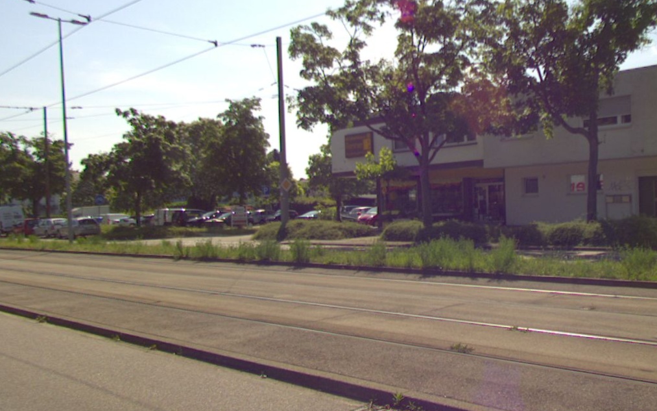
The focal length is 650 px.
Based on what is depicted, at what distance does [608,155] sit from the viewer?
91.5 feet

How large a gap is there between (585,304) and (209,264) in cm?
1320

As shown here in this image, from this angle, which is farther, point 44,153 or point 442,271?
point 44,153

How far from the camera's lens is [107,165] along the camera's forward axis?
166ft

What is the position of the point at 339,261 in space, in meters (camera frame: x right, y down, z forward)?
(0.32, 1.37, 16.31)

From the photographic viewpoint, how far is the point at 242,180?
49675 mm

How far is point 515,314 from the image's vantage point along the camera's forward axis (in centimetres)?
859

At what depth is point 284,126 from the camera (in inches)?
1389

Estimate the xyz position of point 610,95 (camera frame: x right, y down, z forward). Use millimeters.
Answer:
(11599, -4401, 25397)

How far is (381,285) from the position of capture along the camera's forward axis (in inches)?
497

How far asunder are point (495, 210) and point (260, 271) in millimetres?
21313

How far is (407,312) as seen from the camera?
9154 mm

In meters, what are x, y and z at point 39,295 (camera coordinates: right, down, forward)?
(-5.76, 1.77, 14.02)

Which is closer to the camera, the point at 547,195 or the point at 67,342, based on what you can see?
the point at 67,342

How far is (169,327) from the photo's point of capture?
9.11 metres

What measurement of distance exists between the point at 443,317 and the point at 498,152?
25.1 meters

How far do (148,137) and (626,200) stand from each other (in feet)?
99.9

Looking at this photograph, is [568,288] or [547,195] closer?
[568,288]

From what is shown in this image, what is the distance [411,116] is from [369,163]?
906 centimetres

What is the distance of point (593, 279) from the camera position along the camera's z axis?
10.8 m

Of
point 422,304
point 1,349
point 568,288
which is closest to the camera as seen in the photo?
point 1,349

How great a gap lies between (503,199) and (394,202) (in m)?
8.97

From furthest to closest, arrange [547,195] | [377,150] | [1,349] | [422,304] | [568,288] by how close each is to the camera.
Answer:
[377,150], [547,195], [568,288], [422,304], [1,349]
